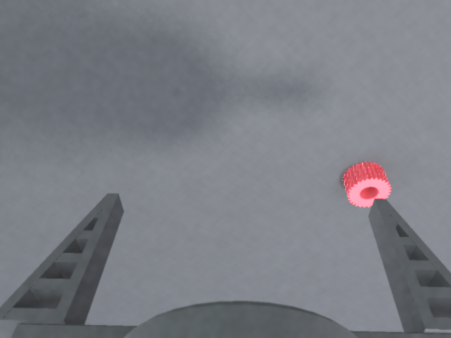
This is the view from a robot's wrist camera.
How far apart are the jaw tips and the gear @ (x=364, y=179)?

11 cm, roughly.

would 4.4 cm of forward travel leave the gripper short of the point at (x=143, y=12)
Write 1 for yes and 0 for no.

1

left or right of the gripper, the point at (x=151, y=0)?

For the point at (x=151, y=0), it's left.

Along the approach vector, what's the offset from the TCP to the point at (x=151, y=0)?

The point at (x=151, y=0): 8 cm.

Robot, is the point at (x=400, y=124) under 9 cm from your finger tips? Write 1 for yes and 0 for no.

0

